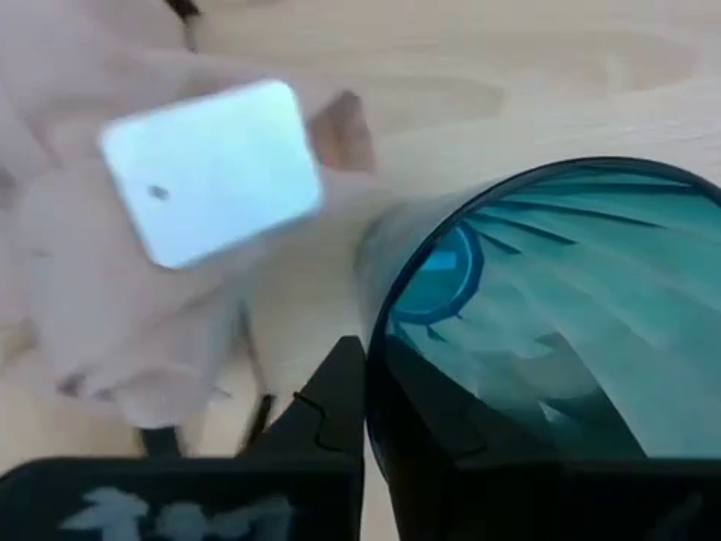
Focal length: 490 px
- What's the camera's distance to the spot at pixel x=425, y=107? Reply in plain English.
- From the lens, the spot at pixel x=425, y=107 is about 9.5in away.
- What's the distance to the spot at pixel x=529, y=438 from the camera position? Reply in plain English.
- The estimated depth of the spot at pixel x=529, y=438 from the camera is 2.5in.
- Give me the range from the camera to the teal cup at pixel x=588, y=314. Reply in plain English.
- The camera sees the teal cup at pixel x=588, y=314 at a depth of 6.4in.
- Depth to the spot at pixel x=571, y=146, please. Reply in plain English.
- From the lens, the spot at pixel x=571, y=146 is about 9.8in away.
